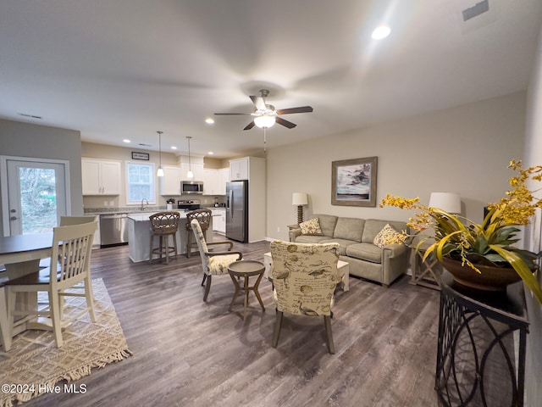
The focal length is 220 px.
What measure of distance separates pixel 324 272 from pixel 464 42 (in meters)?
2.29

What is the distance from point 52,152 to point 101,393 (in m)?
4.90

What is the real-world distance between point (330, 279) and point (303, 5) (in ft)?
6.78

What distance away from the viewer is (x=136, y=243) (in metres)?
4.48

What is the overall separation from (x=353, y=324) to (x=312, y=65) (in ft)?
9.09

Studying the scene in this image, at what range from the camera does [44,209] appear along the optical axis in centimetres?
446

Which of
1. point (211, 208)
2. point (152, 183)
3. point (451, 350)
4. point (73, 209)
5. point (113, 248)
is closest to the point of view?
point (451, 350)

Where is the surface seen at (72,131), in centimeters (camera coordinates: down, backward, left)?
(-152, -463, 416)

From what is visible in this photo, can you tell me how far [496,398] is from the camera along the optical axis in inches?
62.2

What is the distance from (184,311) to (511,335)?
3421 mm

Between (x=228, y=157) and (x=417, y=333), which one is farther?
(x=228, y=157)

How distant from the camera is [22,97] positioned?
3041 millimetres

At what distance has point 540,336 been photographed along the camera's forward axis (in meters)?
1.12

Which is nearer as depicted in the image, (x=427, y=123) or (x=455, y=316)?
(x=455, y=316)

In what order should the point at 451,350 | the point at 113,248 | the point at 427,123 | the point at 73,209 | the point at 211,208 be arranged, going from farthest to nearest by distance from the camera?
the point at 211,208 → the point at 113,248 → the point at 73,209 → the point at 427,123 → the point at 451,350

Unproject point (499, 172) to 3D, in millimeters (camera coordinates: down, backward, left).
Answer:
(-420, -2998, -3099)

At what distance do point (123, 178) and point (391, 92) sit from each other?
6723mm

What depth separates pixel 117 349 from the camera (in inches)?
79.0

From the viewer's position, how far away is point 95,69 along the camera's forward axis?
2324 mm

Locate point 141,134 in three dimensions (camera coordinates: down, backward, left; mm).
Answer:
(-1534, -4906, 2870)

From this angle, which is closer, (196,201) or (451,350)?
(451,350)

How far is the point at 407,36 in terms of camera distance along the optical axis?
70.4 inches

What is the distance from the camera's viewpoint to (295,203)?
525cm
